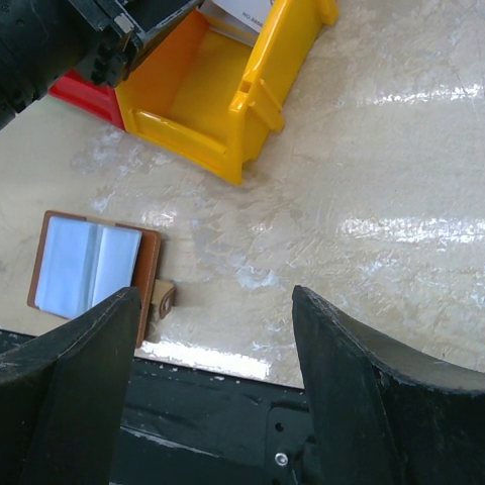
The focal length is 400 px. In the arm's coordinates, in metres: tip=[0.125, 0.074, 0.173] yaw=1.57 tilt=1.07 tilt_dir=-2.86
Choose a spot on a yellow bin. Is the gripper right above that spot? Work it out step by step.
Yellow bin: pixel (205, 98)
Going straight down, the gripper lands at: (316, 298)
Offset right in the picture ≈ -0.088 m
Offset up in the picture ≈ 0.172 m
Picture right, in the arm's axes = (cos(yaw), sin(yaw)) = (cos(1.57), sin(1.57)) = (0.001, 1.000)
Picture up, in the arm's axes = (-sin(yaw), cos(yaw)) = (-1.000, 0.001)
Move = offset right * picture right + offset up * picture up = -0.088 * (0.001, 1.000) + 0.172 * (-1.000, 0.001) = (-0.172, -0.088) m
Target = tip + move = (0.125, 0.074) + (-0.172, -0.088) = (-0.047, -0.014) m
Length of the move = sqrt((-0.172)^2 + (-0.088)^2) = 0.193 m
Lined up (within 0.02 m)? 0.193 >= 0.02, so no
